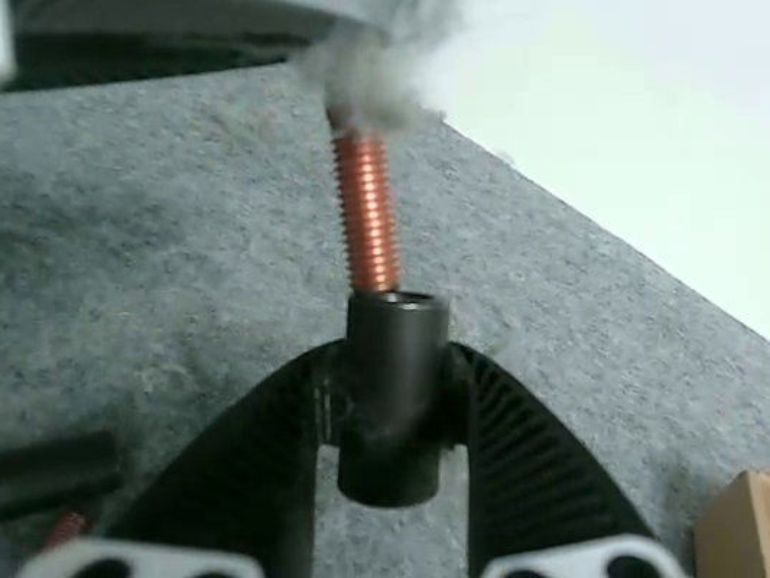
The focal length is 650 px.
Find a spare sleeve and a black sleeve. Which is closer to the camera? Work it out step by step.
Spare sleeve: pixel (46, 473), depth ≈ 17.7 cm
Black sleeve: pixel (392, 346), depth ≈ 10.9 cm
Comparison: 10.9 < 17.7
Closer to the camera: black sleeve
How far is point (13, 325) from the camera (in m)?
0.220
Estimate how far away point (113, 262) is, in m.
0.259
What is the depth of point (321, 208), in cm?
34.5
